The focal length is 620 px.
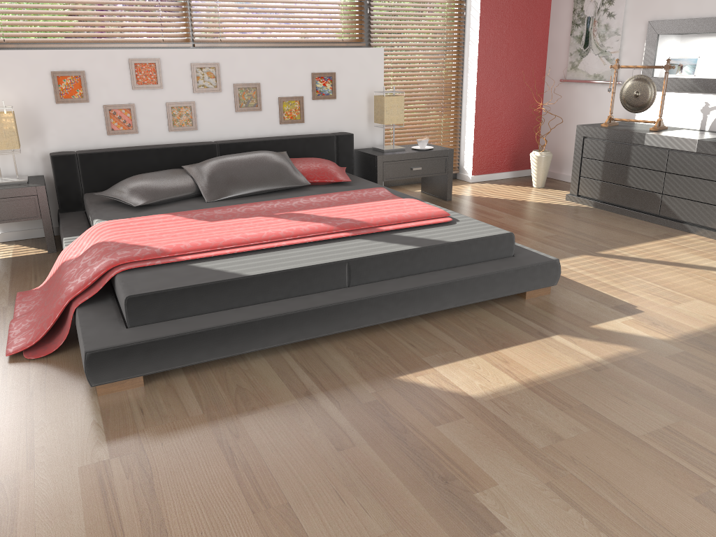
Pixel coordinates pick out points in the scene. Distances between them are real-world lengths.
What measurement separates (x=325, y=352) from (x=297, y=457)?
698mm

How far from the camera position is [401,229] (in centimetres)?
314

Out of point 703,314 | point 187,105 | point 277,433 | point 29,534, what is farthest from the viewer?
point 187,105

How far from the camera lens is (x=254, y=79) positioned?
4561mm

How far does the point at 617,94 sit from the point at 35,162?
177 inches

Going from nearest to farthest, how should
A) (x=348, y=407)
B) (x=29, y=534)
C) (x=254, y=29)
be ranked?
(x=29, y=534), (x=348, y=407), (x=254, y=29)

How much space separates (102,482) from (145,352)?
552 millimetres

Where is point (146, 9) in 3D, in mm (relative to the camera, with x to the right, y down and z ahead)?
(-1485, -1818, 4352)

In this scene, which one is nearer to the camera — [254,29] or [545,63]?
[254,29]

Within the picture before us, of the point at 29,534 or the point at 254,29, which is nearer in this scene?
the point at 29,534

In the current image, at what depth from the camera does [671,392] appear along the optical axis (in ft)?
7.25

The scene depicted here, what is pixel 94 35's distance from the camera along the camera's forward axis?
4260 mm

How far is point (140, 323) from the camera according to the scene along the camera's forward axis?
7.72ft

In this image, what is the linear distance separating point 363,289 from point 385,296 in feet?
0.34

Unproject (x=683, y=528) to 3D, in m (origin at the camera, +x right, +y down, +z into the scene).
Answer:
(0.83, 0.66, 1.58)

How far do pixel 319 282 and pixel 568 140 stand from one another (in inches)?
155

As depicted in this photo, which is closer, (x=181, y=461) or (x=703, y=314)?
(x=181, y=461)

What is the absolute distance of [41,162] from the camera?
161 inches

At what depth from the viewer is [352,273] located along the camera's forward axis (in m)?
2.71

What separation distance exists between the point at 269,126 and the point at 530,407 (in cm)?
328

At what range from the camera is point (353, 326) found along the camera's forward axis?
2615 mm

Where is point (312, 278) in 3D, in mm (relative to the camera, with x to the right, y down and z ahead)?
(-194, 43, 2629)

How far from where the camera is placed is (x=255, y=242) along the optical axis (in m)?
2.84
